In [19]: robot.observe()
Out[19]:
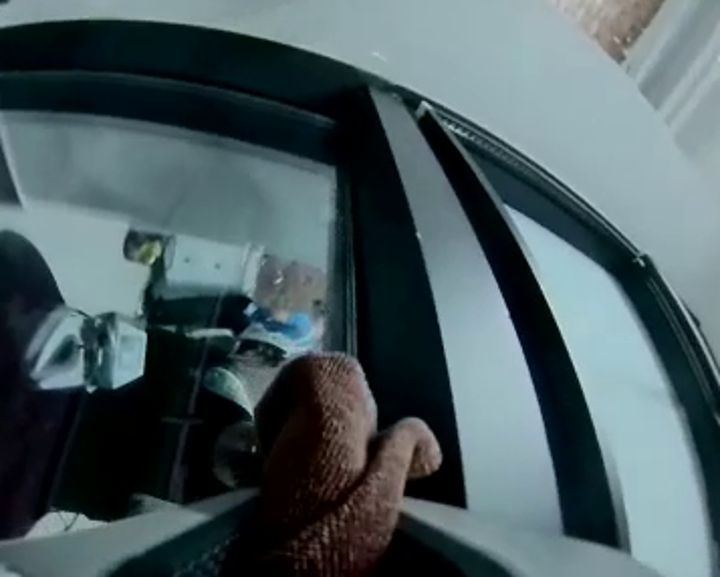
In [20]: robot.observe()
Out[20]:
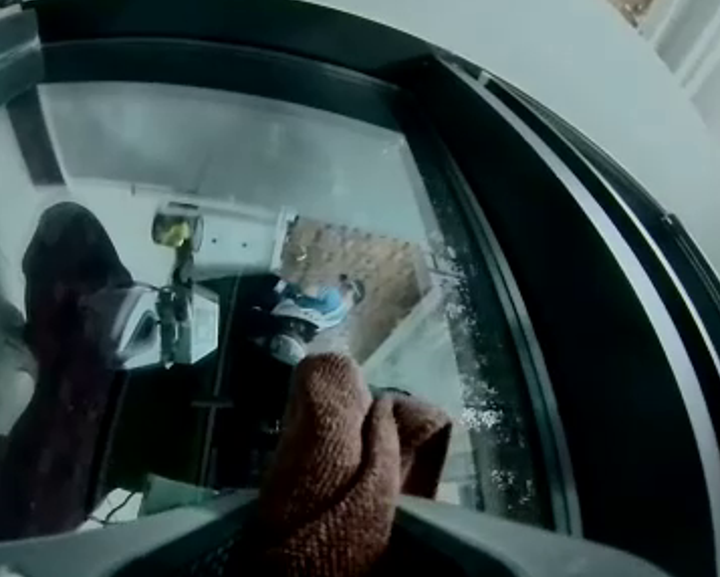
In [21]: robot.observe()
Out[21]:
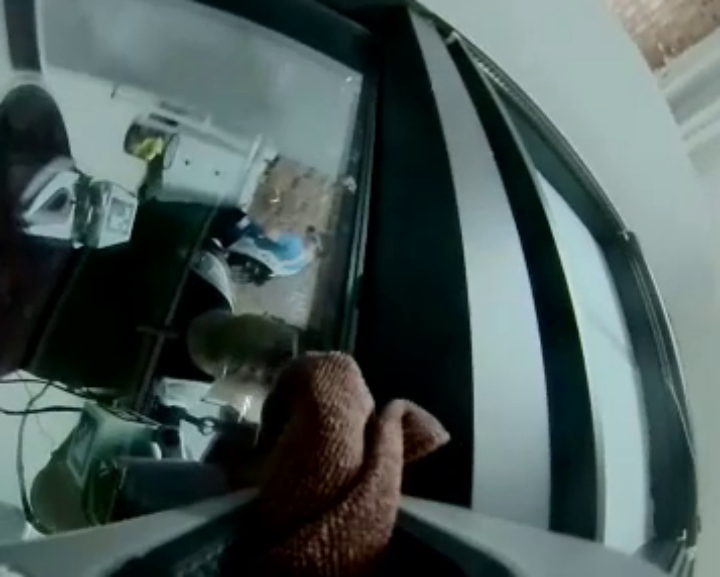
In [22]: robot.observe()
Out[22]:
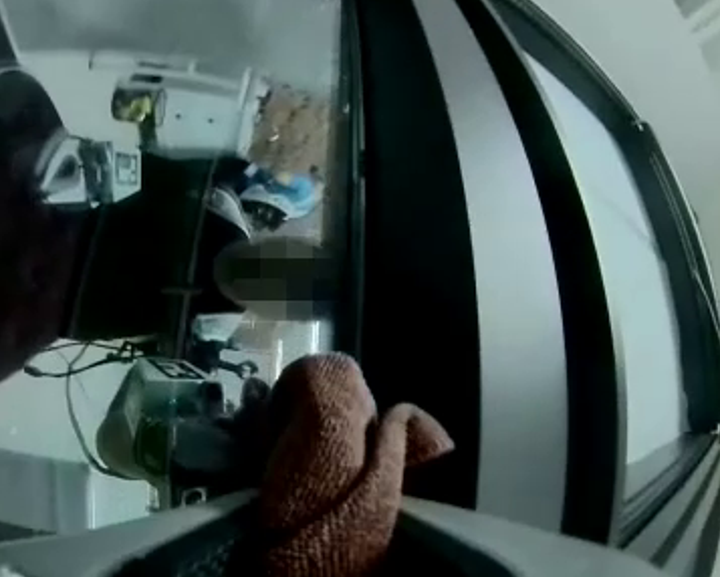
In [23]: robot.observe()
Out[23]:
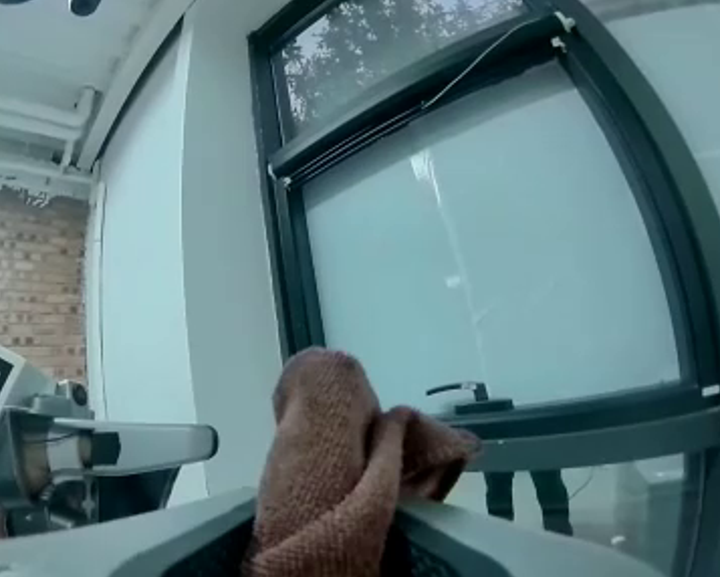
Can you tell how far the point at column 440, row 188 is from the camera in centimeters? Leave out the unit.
72.0

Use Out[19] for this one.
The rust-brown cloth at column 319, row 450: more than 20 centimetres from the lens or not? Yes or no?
No

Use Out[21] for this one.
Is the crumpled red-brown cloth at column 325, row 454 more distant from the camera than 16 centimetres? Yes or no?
No

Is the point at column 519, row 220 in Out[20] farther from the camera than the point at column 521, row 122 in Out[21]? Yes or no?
No

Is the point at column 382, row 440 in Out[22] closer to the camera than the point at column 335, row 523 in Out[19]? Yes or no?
No

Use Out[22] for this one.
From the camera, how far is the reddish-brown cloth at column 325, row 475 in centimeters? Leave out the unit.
7.2

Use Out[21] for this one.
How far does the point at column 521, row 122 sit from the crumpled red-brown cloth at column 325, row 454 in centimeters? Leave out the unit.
71.7

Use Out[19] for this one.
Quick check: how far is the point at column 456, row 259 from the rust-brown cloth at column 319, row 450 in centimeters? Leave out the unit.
14.4

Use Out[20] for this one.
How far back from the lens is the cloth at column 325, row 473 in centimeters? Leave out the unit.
7.4

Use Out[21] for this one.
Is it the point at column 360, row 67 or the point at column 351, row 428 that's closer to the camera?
point at column 351, row 428

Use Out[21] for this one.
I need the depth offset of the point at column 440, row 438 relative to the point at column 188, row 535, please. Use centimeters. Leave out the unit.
4.6

